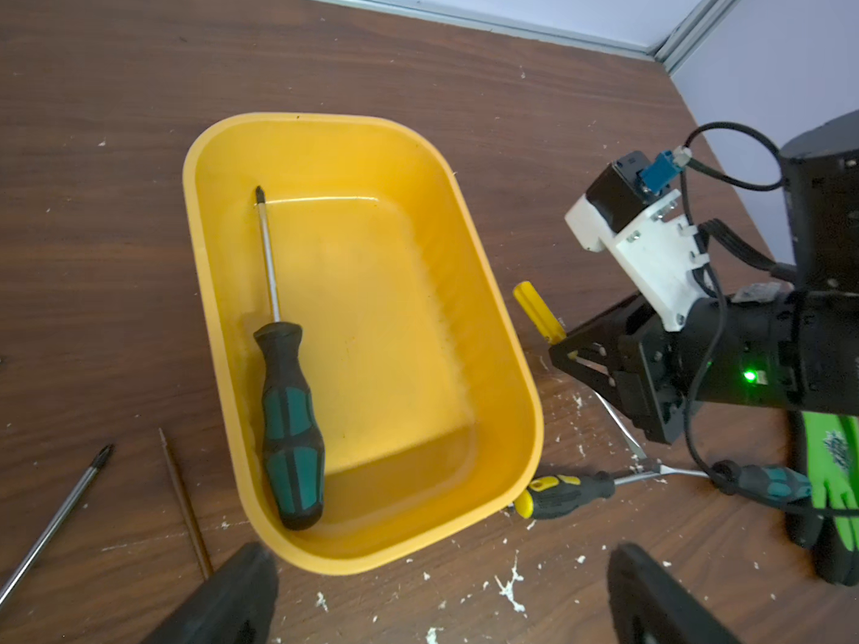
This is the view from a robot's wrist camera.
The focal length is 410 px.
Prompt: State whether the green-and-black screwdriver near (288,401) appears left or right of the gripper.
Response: left

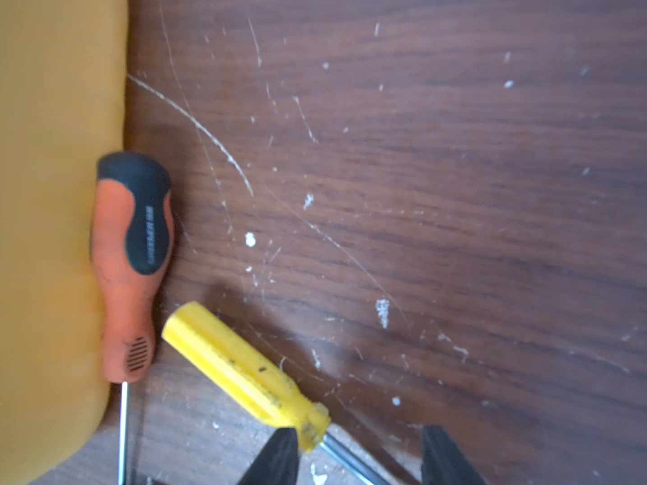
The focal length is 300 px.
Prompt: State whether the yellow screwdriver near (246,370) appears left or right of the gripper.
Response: left

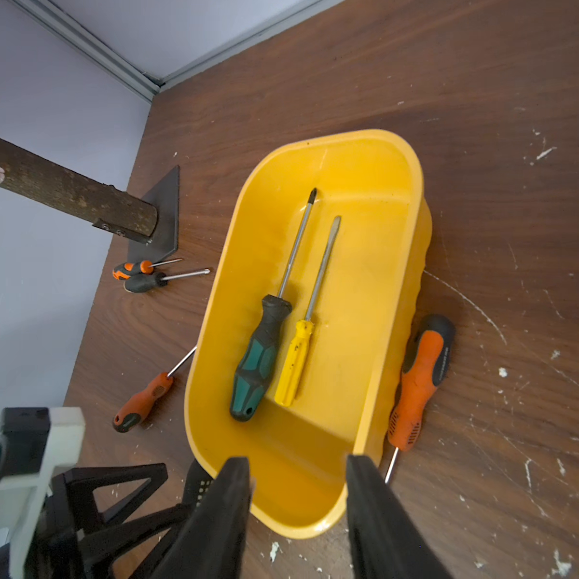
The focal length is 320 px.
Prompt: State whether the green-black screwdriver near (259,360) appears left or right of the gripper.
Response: left

